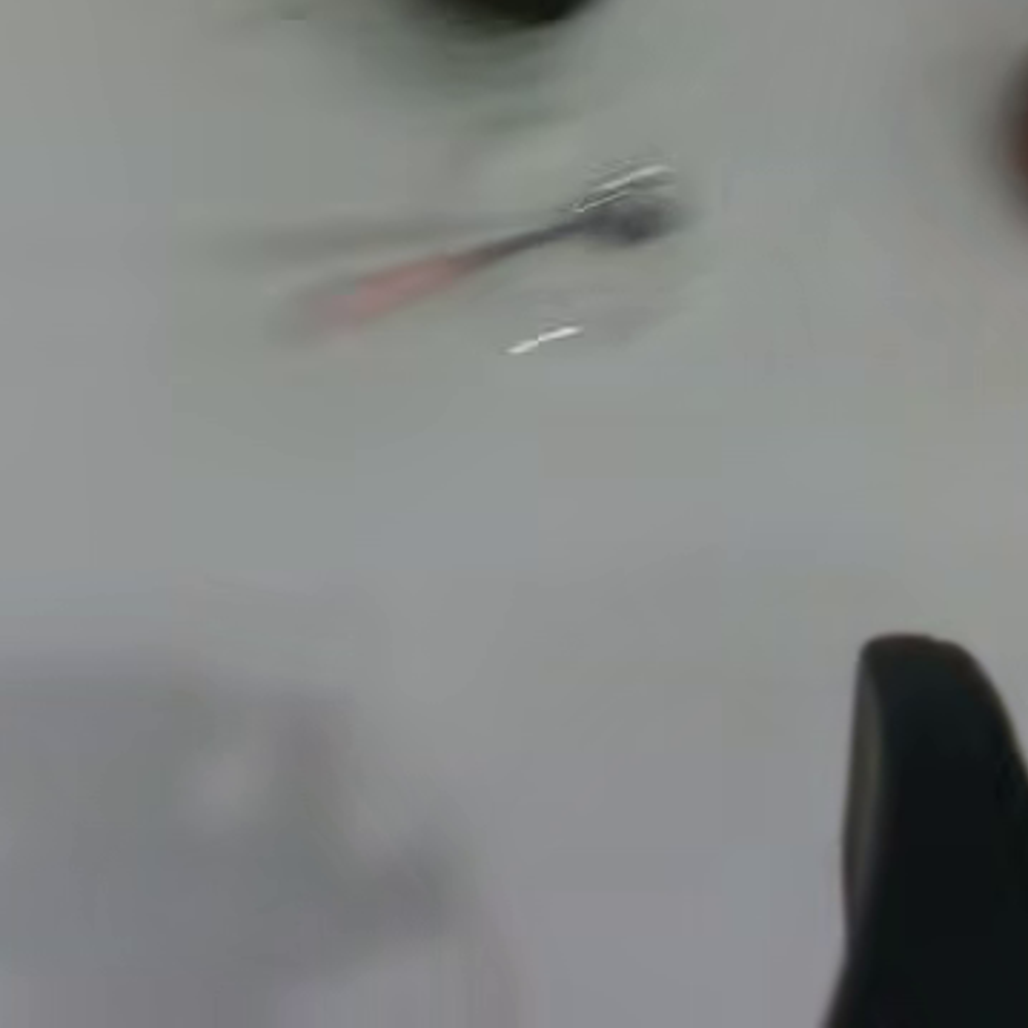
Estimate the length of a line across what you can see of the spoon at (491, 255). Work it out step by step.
Actual size ≈ 13.6 cm
Endpoints: (314, 314), (676, 194)
Size in the image = sqrt((676 - 314)^2 + (314 - 194)^2) = 381 px
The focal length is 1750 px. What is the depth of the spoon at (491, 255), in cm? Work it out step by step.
Distance = focal length * actual size / size in the image = 1750 * 13.6 / 381 = 62.5 cm
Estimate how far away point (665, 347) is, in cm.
61.8
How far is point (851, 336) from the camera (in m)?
0.633
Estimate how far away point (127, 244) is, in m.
0.587
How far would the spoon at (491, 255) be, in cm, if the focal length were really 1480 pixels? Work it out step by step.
Distance = focal length * actual size / size in the image = 1480 * 13.6 / 381 = 52.8 cm
